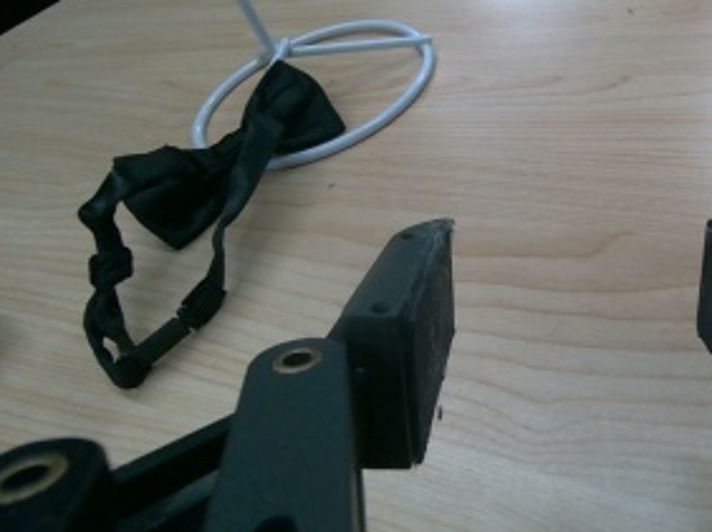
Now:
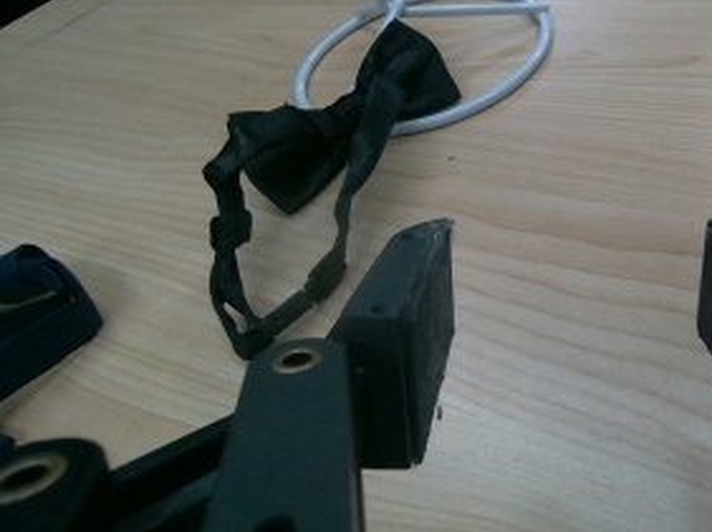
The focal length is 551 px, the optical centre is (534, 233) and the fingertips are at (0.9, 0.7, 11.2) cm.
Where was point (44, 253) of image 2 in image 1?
out of view
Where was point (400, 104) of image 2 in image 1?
[278, 138]
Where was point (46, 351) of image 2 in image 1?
out of view
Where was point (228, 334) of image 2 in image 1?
[102, 365]
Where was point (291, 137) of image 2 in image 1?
[170, 175]
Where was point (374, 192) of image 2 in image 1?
[257, 222]
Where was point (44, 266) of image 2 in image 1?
out of view
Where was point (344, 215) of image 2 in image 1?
[219, 245]
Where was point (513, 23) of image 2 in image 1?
[399, 56]
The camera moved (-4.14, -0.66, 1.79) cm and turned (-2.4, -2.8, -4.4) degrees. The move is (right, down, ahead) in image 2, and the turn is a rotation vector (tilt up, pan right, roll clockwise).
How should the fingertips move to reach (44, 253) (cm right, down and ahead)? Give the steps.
Match in image 1: out of view, so can't triangulate
Depth ≈ 21.9 cm
Right of the camera ≈ -19.7 cm
Down from the camera ≈ 0.8 cm
From the fingertips = (right, down, depth) - fingertips = (-19.7, 0.8, 21.9) - (0.9, 0.7, 11.2) = (-20.6, 0.1, 10.7) cm
Would the fingertips close on that exact spot? no
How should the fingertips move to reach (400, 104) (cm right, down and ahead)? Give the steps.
Match in image 1: (278, 138)
Lens distortion: small
Without the rotation = (278, 138) rotated by (2.4, 2.8, 4.4) degrees = (317, 98)
Shift in x = 317 - 400 = -83 px
Pixels from centre = 317 - 534 = -217 px
Depth = (focal length * move right - pixels from centre * move ahead) / shift = (551 * (-4.14) - (-217) * 1.79) / (-83) = (-2281.14 - (-388.43)) / (-83) = -1892.71 / (-83) = 22.8 cm
Right of the camera = (x - centre x) * depth / focal length = (400 - 534) * 22.8 / 551 = -5.5 cm
Down from the camera = (y - centre y) * depth / focal length = (104 - 233) * 22.8 / 551 = -5.3 cm
From the fingertips = (right, down, depth) - fingertips = (-5.5, -5.3, 22.8) - (0.9, 0.7, 11.2) = (-6.4, -6.0, 11.6) cm
Would the fingertips close on that exact spot? no
